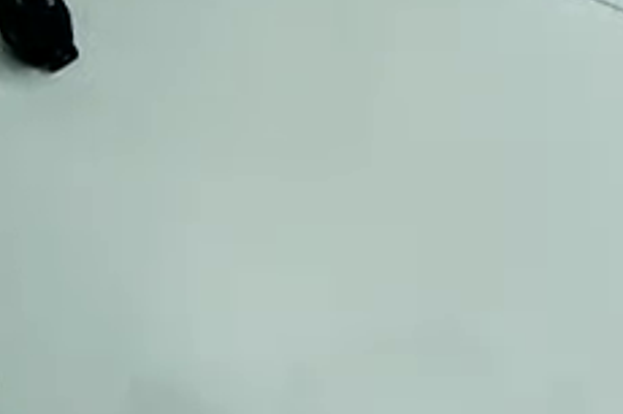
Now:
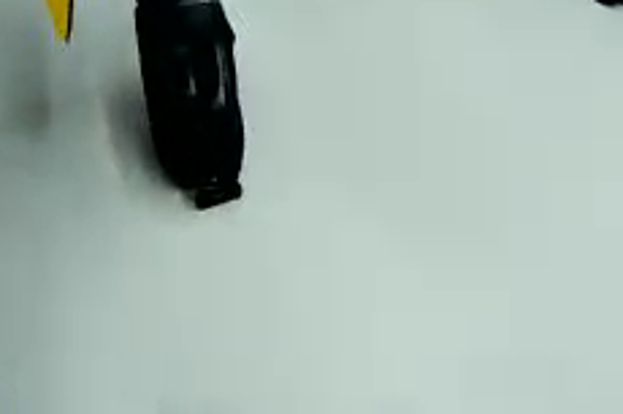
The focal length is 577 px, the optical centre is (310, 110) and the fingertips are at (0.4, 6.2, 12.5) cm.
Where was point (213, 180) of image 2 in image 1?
[60, 66]
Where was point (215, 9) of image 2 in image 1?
out of view
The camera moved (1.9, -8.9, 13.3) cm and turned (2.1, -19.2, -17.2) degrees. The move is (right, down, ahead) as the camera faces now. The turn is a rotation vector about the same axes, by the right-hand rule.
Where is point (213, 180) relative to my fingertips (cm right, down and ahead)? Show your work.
In image 1: (60, 66)
Lens distortion: too large to triangulate
Depth ≈ 27.5 cm
Right of the camera = (x − centre x) × depth ÷ focal length = (213 − 310) × 27.5 ÷ 577 = -4.6 cm
Down from the camera = (y − centre y) × depth ÷ focal length = (180 − 110) × 27.5 ÷ 577 = 3.3 cm
From the fingertips = (right, down, depth) − fingertips = (-4.6, 3.3, 27.5) − (0.4, 6.2, 12.5) = (-5.0, -2.9, 15.0) cm
Would closing now pinch that exact spot? no
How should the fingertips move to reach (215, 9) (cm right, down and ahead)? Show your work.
In image 1: out of view, so can't triangulate
Depth ≈ 26.6 cm
Right of the camera ≈ -4.5 cm
Down from the camera ≈ -4.8 cm
From the fingertips = (right, down, depth) − fingertips = (-4.5, -4.8, 26.6) − (0.4, 6.2, 12.5) = (-4.9, -11.0, 14.1) cm
Would closing now pinch that exact spot? no
